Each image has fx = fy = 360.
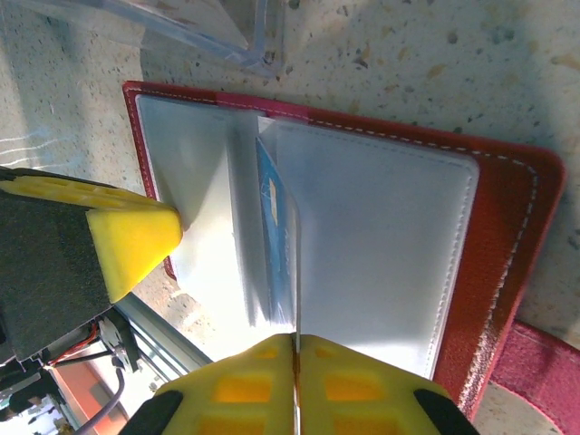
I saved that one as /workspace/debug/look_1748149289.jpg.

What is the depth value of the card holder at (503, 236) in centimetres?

7.1

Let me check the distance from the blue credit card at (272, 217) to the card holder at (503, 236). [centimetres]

5.9

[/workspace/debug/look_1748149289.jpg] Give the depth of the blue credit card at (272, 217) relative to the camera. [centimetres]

10.5

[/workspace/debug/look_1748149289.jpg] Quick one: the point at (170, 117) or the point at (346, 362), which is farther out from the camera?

point at (170, 117)

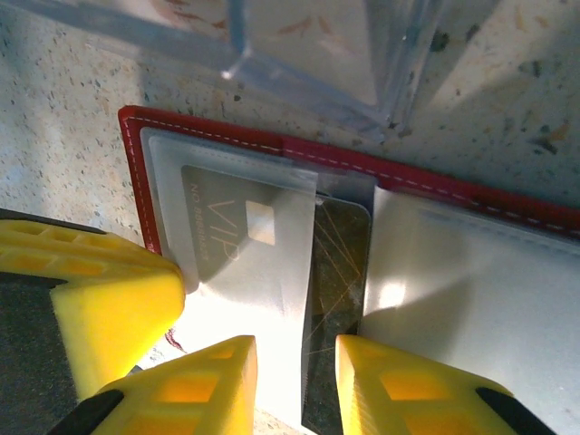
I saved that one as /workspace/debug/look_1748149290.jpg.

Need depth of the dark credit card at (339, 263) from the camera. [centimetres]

7.9

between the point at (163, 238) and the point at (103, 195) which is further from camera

point at (103, 195)

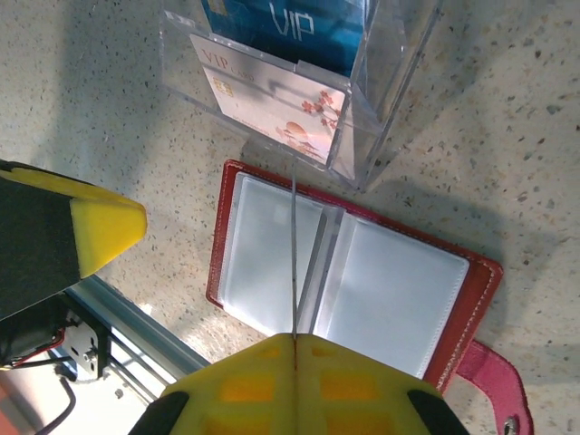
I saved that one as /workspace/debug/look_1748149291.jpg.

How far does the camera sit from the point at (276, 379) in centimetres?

6.8

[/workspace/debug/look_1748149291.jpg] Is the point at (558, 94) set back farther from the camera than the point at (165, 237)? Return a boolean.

false

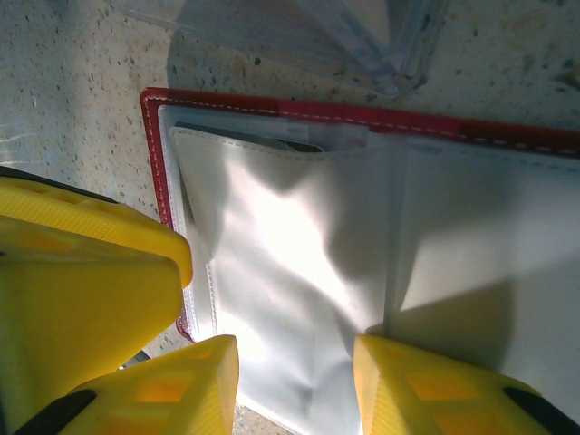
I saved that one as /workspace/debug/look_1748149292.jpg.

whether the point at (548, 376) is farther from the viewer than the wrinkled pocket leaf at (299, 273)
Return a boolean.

false

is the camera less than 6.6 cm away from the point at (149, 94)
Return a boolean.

false

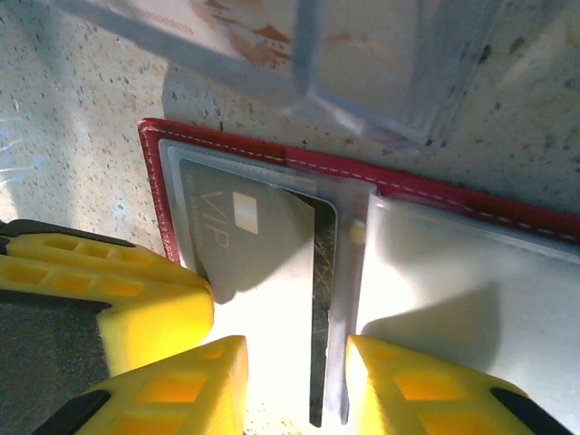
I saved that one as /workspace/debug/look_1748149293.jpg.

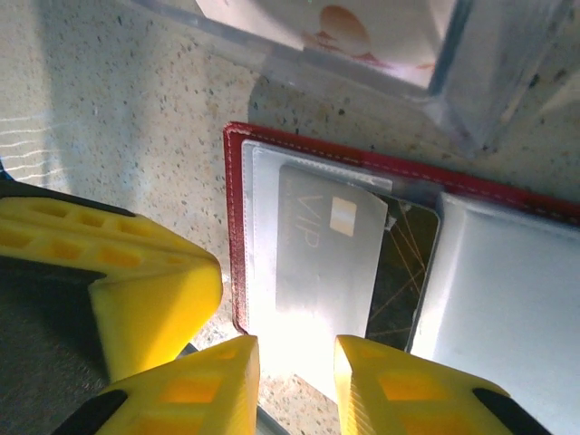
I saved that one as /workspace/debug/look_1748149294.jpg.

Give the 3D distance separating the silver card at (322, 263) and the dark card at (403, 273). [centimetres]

2.9

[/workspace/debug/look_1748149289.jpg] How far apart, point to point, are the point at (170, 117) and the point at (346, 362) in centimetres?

10.3

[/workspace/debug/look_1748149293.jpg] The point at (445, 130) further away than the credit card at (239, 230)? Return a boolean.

false

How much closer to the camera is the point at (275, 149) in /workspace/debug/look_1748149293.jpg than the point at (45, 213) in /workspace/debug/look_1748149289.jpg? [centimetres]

2.3

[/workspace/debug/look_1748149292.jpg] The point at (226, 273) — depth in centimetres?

11.3

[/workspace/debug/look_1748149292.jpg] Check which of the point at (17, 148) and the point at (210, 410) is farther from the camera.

point at (17, 148)

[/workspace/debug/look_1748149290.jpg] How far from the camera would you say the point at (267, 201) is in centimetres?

8.3

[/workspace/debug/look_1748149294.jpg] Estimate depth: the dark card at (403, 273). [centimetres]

9.9

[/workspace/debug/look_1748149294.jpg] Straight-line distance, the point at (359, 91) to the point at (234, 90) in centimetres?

5.4

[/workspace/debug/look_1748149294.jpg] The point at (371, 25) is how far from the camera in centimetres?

7.0

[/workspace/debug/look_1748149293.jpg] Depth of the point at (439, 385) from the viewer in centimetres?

6.8

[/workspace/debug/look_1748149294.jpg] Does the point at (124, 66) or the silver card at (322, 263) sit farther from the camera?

point at (124, 66)

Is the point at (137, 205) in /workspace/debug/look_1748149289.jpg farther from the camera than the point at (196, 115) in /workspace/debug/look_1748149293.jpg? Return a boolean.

true

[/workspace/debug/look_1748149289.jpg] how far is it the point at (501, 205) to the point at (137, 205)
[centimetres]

12.4

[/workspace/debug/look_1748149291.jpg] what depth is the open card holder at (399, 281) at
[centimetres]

16.9

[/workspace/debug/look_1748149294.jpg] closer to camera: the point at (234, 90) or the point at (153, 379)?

point at (153, 379)

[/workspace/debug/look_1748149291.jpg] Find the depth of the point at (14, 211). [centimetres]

13.5

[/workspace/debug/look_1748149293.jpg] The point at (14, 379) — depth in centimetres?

8.0

